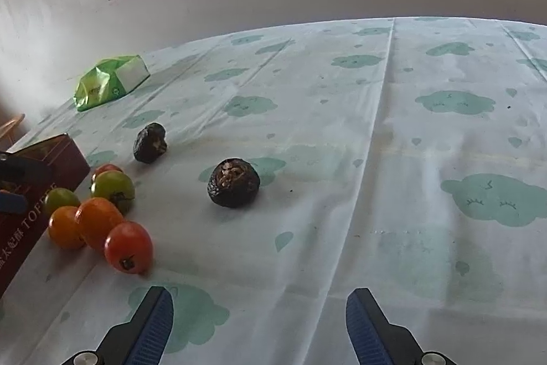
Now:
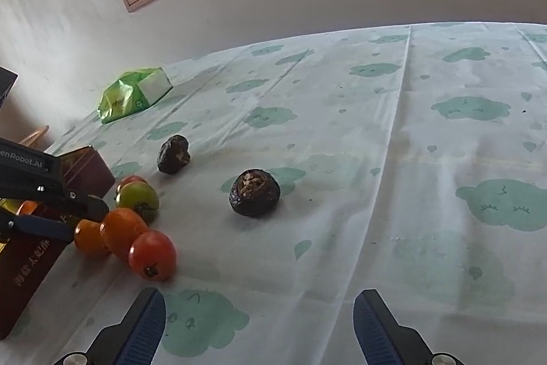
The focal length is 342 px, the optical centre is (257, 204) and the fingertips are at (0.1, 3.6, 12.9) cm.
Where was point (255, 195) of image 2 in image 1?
[234, 185]
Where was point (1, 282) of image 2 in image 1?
out of view
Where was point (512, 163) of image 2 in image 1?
[499, 158]
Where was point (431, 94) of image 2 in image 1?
[415, 87]
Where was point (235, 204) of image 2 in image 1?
[213, 194]
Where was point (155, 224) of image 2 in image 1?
[131, 214]
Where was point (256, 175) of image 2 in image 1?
[235, 165]
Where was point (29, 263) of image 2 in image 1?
[2, 255]
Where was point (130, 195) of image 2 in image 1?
[106, 184]
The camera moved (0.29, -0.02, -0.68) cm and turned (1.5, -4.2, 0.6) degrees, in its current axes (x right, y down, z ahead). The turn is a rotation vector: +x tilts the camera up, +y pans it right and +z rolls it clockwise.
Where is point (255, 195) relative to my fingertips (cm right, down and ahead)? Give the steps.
Same point in image 1: (234, 185)
Lens distortion: small
Corrected for the turn = (234, 185) rotated by (-1.5, 4.2, -0.6) degrees = (259, 194)
Parallax in x = 259 - 255 = 4 px, too small to triangulate
Depth ≈ 22.9 cm
Right of the camera = (x - centre x) * depth / focal length = (255 - 257) * 22.9 / 342 = -0.1 cm
Down from the camera = (y - centre y) * depth / focal length = (195 - 204) * 22.9 / 342 = -0.6 cm
Offset = (right, down, depth) - fingertips = (-0.1, -0.6, 22.9) - (0.1, 3.6, 12.9) = (-0.2, -4.2, 10.0) cm
Would the fingertips close on that exact spot? no
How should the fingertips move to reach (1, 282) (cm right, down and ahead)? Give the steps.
Same point in image 1: out of view, so can't triangulate
Depth ≈ 23.3 cm
Right of the camera ≈ -22.6 cm
Down from the camera ≈ 6.9 cm
Offset = (right, down, depth) - fingertips = (-22.6, 6.9, 23.3) - (0.1, 3.6, 12.9) = (-22.7, 3.3, 10.4) cm
Would the fingertips close on that exact spot? no
